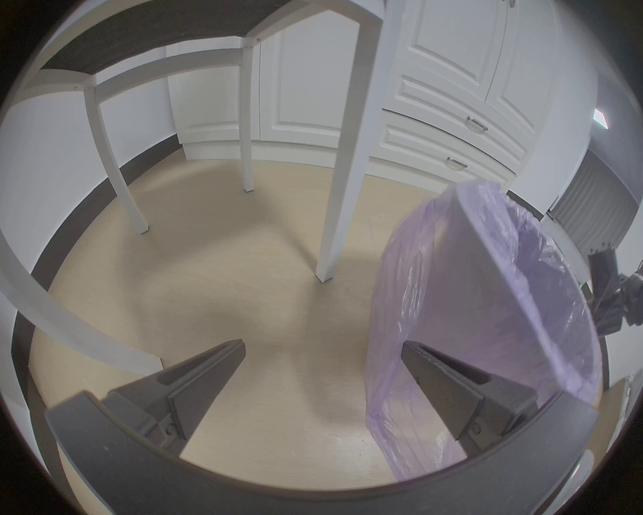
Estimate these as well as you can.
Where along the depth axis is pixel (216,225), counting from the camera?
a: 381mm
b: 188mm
a

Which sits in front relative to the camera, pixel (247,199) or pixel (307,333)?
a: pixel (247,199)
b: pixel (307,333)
b

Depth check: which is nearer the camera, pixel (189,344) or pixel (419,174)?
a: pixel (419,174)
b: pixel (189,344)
b

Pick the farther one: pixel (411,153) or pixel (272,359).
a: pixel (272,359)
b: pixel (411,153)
b

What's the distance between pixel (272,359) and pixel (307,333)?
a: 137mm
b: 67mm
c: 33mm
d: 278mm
b

